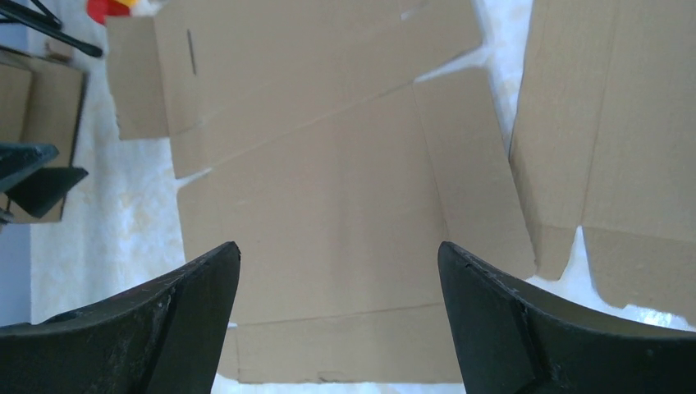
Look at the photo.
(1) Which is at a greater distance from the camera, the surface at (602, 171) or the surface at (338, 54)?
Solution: The surface at (338, 54)
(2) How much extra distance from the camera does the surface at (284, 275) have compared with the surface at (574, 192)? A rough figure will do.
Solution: Approx. 12 centimetres
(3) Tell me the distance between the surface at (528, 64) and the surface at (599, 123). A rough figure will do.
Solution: Approx. 6 centimetres
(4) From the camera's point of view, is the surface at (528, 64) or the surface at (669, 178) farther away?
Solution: The surface at (528, 64)
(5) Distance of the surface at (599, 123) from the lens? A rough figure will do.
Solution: Approx. 23 centimetres
